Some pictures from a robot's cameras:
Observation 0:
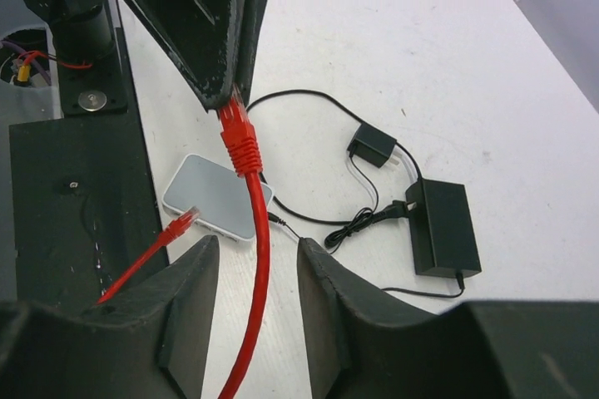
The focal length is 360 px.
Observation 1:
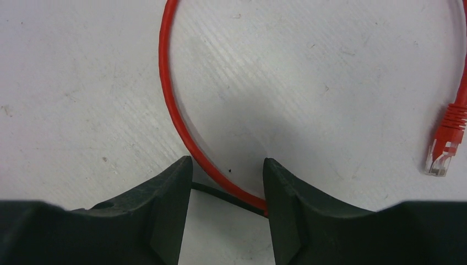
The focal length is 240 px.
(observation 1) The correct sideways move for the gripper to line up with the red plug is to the right.
